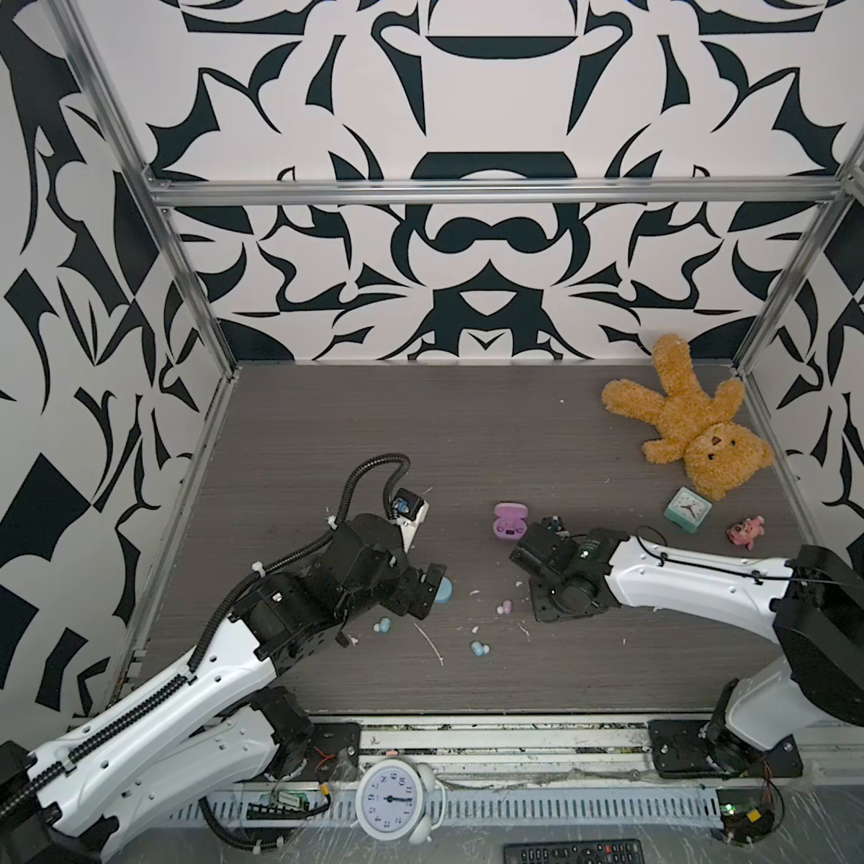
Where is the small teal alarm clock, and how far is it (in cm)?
(686, 507), 99.1 cm
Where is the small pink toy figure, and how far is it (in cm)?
(744, 532), 94.6 cm
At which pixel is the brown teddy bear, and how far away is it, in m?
(722, 454), 0.981 m
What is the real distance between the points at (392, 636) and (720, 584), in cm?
52.9
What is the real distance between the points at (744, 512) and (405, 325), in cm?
77.2
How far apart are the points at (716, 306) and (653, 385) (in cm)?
24.5
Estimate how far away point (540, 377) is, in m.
1.240
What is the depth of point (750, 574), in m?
0.500
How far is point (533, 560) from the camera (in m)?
0.699
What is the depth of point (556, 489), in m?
1.033
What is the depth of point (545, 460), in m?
1.084
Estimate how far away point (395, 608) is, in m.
0.674
